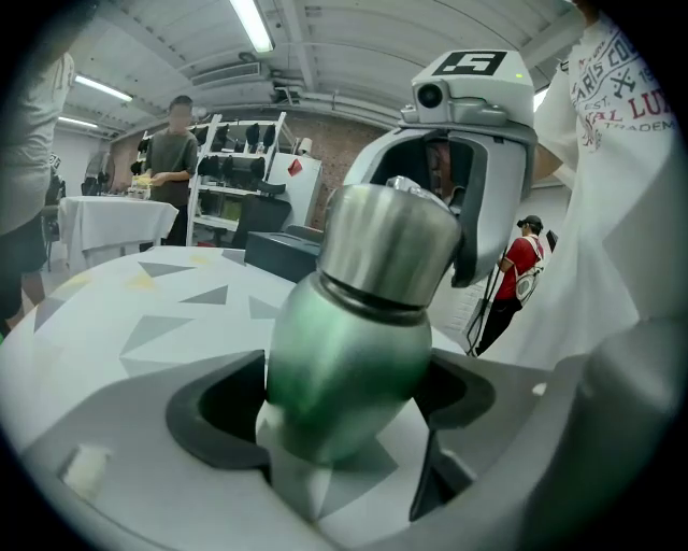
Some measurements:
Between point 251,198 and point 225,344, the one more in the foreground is point 225,344.
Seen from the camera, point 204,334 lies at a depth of 0.12 m.
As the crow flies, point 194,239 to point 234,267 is 2.50 m.
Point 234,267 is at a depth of 0.29 m.
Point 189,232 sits 1.68 m from the camera.
